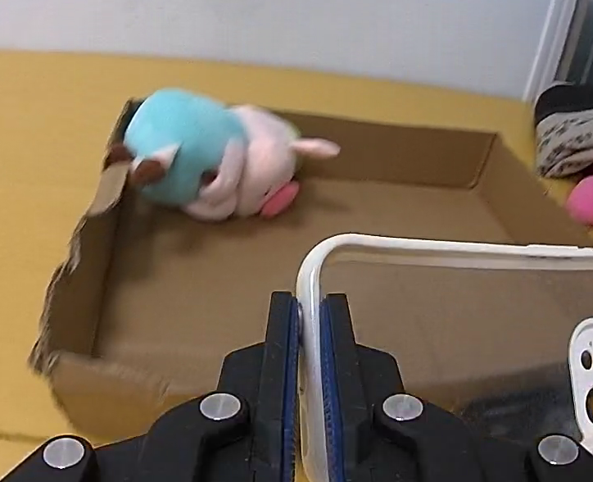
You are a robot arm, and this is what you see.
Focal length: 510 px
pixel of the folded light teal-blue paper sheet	No folded light teal-blue paper sheet visible.
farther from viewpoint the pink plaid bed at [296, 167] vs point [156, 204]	No pink plaid bed visible.
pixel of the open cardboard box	[409, 213]
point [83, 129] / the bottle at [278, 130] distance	Not in the image.
